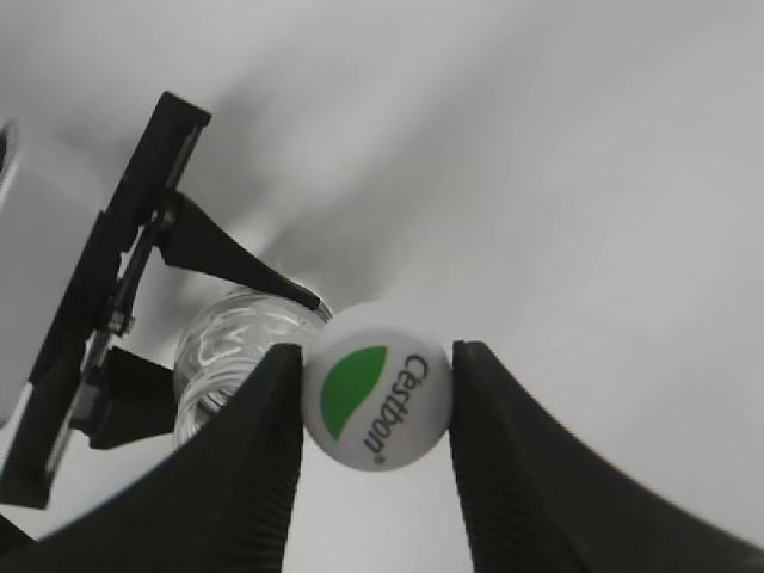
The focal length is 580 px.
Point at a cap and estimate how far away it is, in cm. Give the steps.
Pixel: (379, 402)
Opposite edges: (375, 472), (380, 308)
Size in the image = sqrt((380 - 375)**2 + (472 - 308)**2) = 164 px
Actual size ~ 3.3 cm
Depth = focal length * actual size / size in the image = 580 * 3.3 / 164 = 11.7 cm
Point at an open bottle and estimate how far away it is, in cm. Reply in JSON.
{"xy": [240, 346], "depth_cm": 20.4}
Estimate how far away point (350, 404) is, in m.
0.117
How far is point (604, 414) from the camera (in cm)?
34.2
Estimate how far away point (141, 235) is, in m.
0.217
